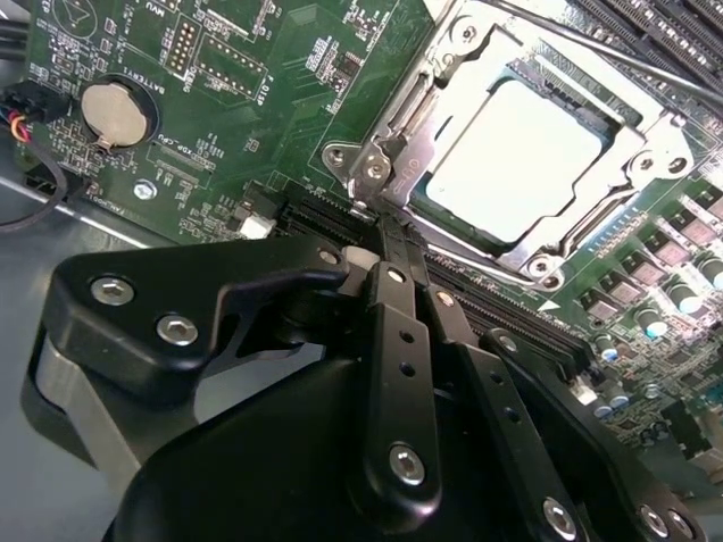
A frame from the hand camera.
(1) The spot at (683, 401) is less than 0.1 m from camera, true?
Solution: No
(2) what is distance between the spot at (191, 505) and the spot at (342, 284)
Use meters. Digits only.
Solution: 0.066
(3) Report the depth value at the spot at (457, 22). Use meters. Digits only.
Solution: 0.119
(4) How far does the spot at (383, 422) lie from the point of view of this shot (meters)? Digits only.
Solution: 0.068
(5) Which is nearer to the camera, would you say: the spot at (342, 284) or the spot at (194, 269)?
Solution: spot at (194, 269)
